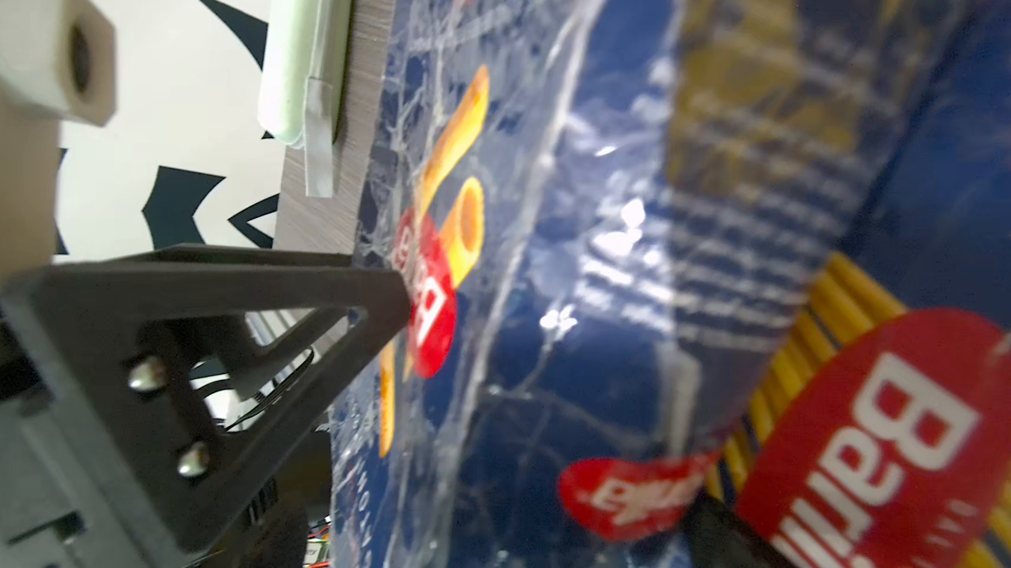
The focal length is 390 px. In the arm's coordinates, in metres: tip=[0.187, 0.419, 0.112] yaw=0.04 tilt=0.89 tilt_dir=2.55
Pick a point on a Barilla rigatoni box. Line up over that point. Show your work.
Barilla rigatoni box: at (648, 106)
Where the gripper would land: (497, 514)
Error right in the picture ≈ 0.044 m
Error up in the picture ≈ 0.074 m
Picture right, in the arm's axes = (cos(yaw), sin(yaw)) = (cos(0.04), sin(0.04)) = (0.999, 0.040)
Picture up, in the arm's axes = (-sin(yaw), cos(yaw)) = (-0.040, 0.999)
Move = error right · picture right + error up · picture up = 0.044 · (0.999, 0.040) + 0.074 · (-0.040, 0.999) = (0.041, 0.076) m
Target = tip + move = (0.187, 0.419) + (0.041, 0.076) = (0.228, 0.495) m
Length of the move = √(0.041² + 0.076²) = 0.086 m
Lined up before the move (within 0.02 m)? 0.086 ≥ 0.02, so no
